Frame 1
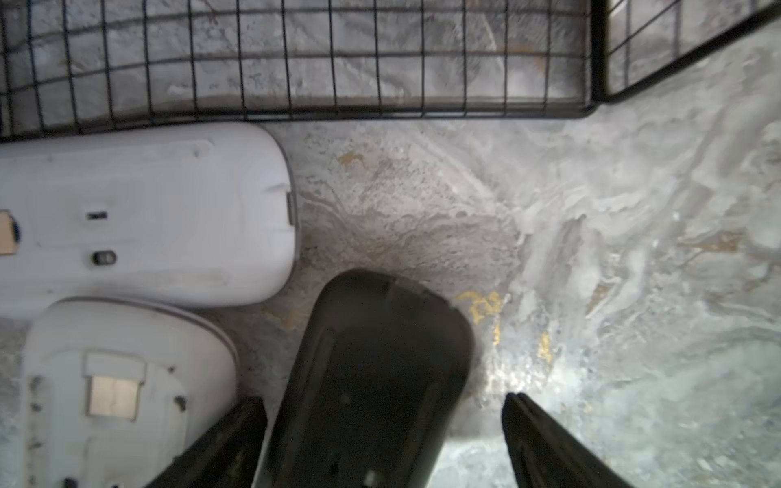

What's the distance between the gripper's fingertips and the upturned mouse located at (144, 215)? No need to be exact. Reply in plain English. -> The upturned mouse located at (144, 215) sits 9 cm from the gripper's fingertips.
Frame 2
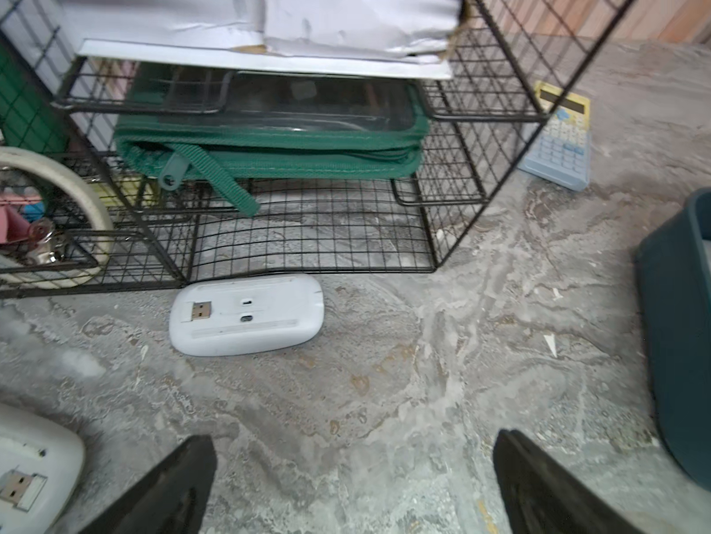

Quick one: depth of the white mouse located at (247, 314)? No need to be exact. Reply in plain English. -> The range from the camera to the white mouse located at (247, 314) is 21 cm.
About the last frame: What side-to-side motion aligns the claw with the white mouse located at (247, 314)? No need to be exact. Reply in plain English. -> The TCP must translate sideways to align with the white mouse located at (247, 314), by 8 cm left.
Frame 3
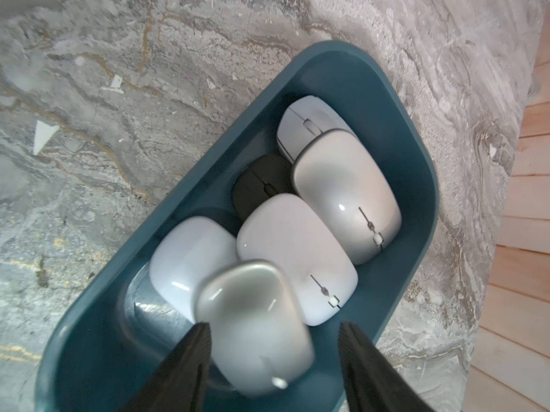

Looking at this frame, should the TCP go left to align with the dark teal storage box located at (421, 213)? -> No.
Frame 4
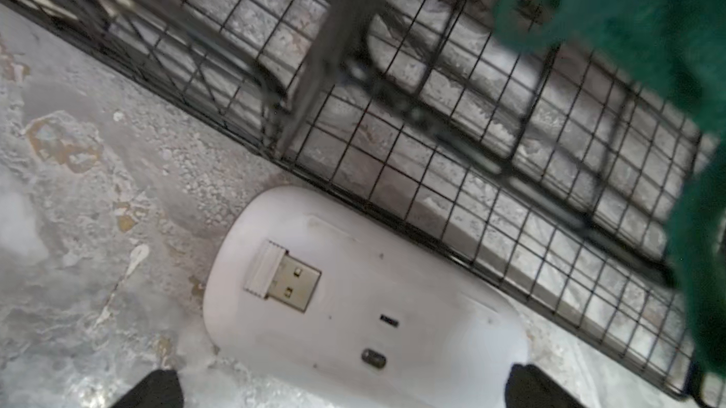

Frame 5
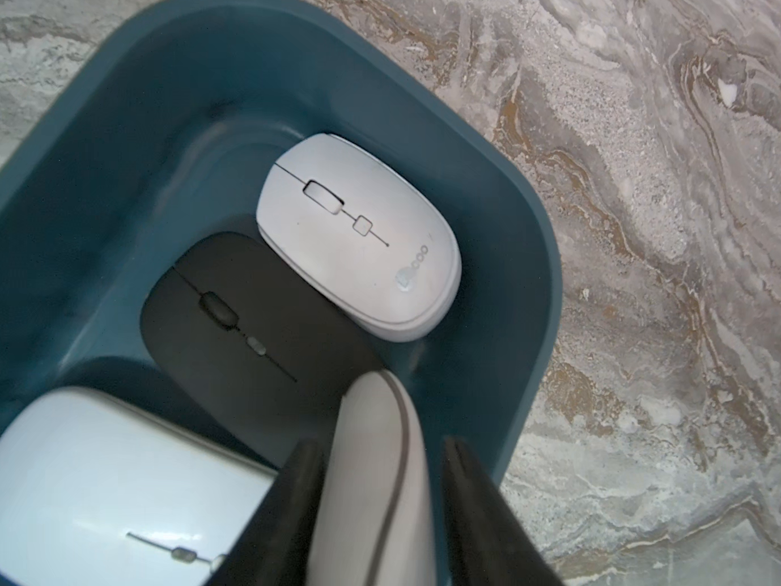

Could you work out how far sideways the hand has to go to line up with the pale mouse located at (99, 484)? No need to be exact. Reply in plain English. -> Seen from the wrist camera, the pale mouse located at (99, 484) is offset from the fingertips by 10 cm left.
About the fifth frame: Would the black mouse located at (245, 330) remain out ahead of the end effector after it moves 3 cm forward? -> Yes.
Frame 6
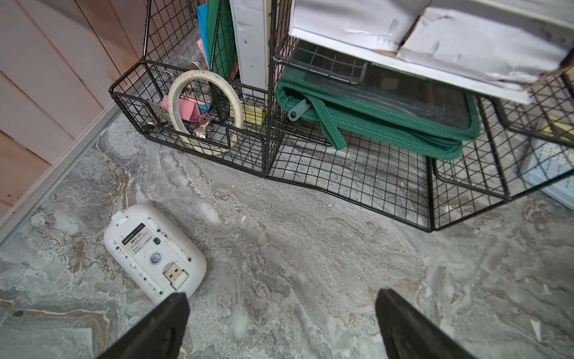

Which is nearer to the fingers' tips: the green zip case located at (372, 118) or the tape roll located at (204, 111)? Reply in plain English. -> Of the two candidates, the green zip case located at (372, 118) and the tape roll located at (204, 111), the one nearest the TCP is the green zip case.
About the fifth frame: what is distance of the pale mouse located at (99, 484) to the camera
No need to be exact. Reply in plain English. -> The distance from the camera to the pale mouse located at (99, 484) is 13 cm.
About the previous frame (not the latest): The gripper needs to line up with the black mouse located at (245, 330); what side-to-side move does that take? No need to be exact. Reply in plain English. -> Lining my fingers up with the black mouse located at (245, 330) takes a sideways move of 5 cm left.
